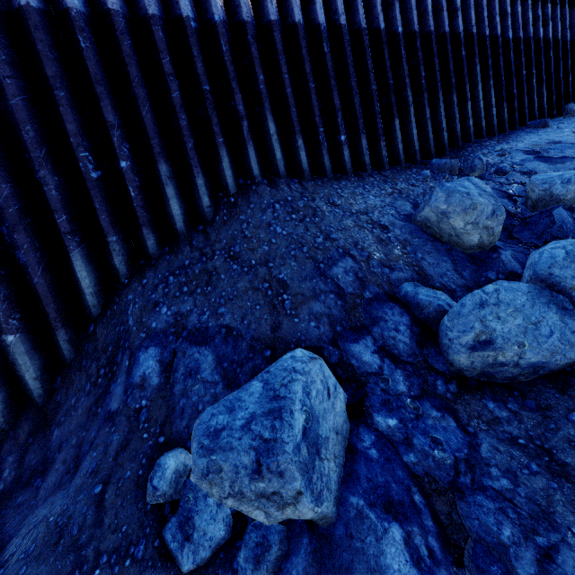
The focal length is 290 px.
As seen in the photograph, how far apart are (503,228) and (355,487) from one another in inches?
185

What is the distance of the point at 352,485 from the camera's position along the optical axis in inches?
85.4

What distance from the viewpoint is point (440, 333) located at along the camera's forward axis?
3.16 m

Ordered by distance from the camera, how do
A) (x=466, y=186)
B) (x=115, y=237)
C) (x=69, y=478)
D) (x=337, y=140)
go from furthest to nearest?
1. (x=337, y=140)
2. (x=115, y=237)
3. (x=466, y=186)
4. (x=69, y=478)

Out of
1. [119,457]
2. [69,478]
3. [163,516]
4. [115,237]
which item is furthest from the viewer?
[115,237]

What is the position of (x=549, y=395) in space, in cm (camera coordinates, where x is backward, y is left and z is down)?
(-266, -243, 100)

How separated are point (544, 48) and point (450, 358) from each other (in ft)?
36.6

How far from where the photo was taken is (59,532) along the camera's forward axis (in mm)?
2559

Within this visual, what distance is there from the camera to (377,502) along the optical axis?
6.74 ft

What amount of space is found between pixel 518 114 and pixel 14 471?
520 inches

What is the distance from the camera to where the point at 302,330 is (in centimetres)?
345

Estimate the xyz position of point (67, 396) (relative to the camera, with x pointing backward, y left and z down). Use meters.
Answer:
(-3.95, 3.02, 1.50)

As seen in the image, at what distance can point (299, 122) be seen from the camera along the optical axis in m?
5.39

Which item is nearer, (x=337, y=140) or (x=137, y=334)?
(x=137, y=334)

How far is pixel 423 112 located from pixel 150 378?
7680 millimetres

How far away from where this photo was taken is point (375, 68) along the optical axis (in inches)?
240

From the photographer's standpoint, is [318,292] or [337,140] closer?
[318,292]

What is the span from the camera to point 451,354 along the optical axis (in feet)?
9.70

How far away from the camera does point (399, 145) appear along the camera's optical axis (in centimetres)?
635

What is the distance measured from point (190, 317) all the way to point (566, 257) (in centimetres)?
427

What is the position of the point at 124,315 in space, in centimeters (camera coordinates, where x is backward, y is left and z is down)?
(-405, 230, 40)

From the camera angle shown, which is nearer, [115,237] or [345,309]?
[345,309]

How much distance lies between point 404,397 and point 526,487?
1011 millimetres
